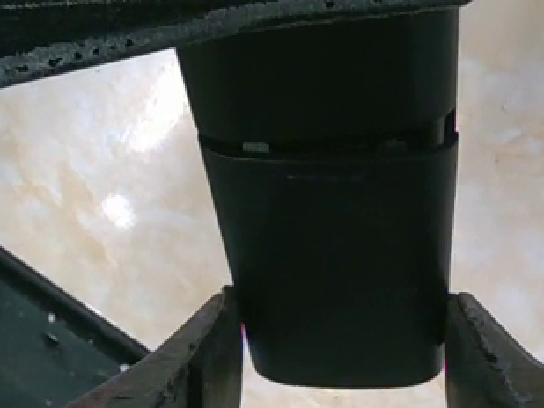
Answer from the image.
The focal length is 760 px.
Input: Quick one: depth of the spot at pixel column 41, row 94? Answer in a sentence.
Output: I'd say 0.366 m.
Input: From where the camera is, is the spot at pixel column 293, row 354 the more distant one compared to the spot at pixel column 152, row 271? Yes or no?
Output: no
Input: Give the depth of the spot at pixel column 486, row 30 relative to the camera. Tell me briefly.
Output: 0.292 m from the camera.
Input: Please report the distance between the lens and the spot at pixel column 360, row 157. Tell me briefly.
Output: Looks like 0.115 m.
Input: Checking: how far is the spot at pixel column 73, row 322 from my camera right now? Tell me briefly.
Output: Somewhere near 0.378 m.
